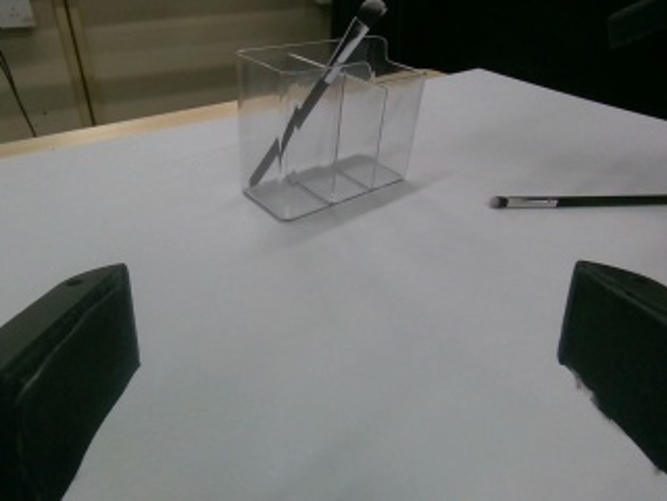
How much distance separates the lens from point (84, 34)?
1248 millimetres

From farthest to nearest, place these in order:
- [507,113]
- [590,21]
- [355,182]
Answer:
[590,21] → [507,113] → [355,182]

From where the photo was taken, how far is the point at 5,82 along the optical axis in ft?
3.783

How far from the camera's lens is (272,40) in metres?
1.687

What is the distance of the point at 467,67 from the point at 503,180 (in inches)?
43.08

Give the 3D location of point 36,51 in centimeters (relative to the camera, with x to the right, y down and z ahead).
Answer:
(-81.2, -54.5, 117.6)

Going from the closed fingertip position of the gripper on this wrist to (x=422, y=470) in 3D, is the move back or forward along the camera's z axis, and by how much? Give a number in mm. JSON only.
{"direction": "forward", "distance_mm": 62}

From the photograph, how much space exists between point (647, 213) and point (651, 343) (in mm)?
354

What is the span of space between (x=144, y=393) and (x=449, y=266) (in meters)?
0.188

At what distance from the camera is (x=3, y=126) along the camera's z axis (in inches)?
47.13

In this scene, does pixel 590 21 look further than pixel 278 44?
No

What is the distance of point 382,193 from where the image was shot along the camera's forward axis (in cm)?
35.7

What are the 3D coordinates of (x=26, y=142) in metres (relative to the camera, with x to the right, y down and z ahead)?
(-0.311, -0.109, 0.435)

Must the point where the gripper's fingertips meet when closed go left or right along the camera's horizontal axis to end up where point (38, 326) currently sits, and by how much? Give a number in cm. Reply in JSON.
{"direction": "left", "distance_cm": 4.4}

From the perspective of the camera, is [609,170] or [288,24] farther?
[288,24]

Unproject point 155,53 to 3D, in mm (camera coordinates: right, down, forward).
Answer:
(-572, -632, 1409)

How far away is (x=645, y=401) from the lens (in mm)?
71

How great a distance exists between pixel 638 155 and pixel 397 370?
1.279 feet

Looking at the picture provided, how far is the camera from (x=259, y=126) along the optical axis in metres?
0.288

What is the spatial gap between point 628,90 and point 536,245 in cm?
95.3

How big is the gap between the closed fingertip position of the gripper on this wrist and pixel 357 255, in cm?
17.3

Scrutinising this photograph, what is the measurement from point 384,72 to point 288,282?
191 millimetres

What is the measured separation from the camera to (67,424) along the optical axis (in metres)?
0.063

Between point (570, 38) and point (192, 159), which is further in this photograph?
point (570, 38)

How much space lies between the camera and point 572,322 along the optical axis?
0.282 ft

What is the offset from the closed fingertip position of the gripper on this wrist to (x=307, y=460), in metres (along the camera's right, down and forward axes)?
(-0.012, 0.074, 0.060)

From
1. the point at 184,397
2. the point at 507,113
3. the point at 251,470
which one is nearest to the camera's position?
the point at 251,470
